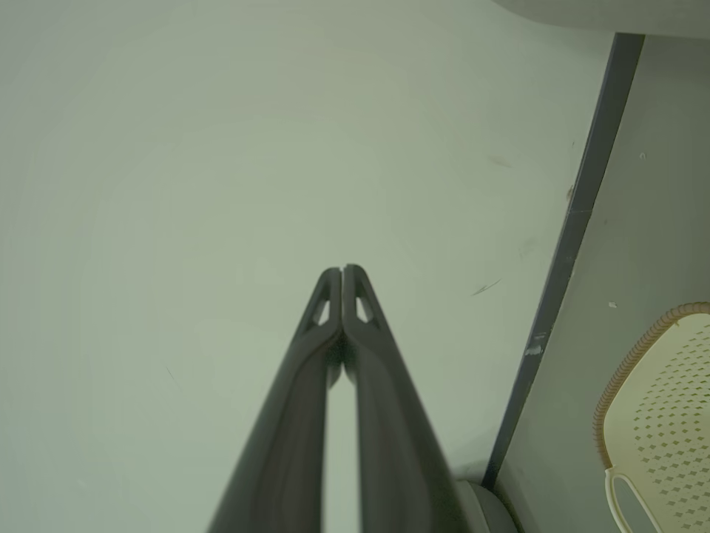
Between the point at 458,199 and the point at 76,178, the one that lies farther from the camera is the point at 458,199.
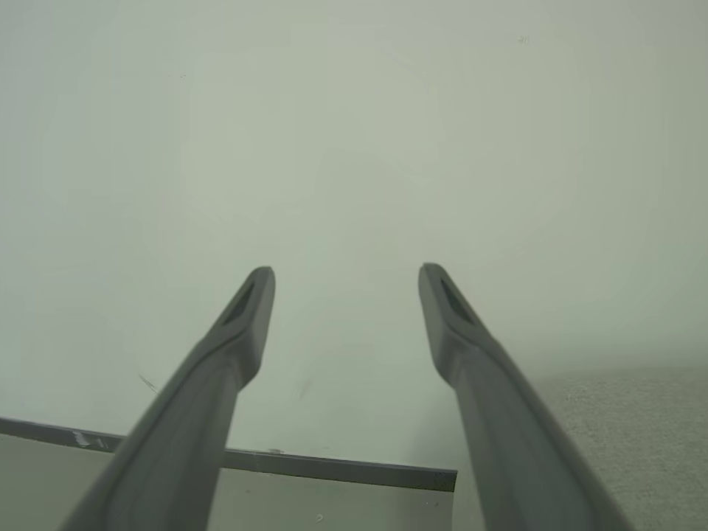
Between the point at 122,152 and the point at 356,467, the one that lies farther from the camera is the point at 356,467.
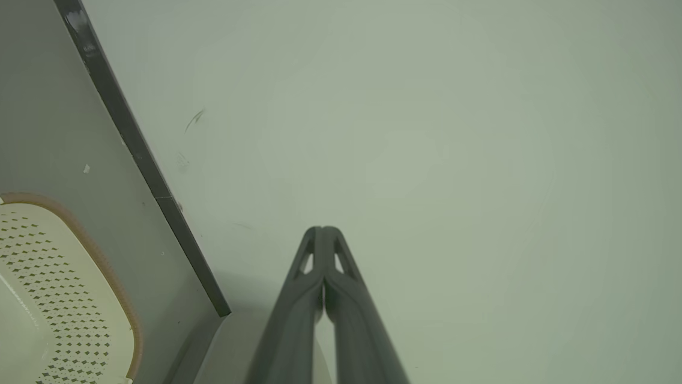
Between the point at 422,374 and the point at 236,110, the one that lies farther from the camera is the point at 422,374.
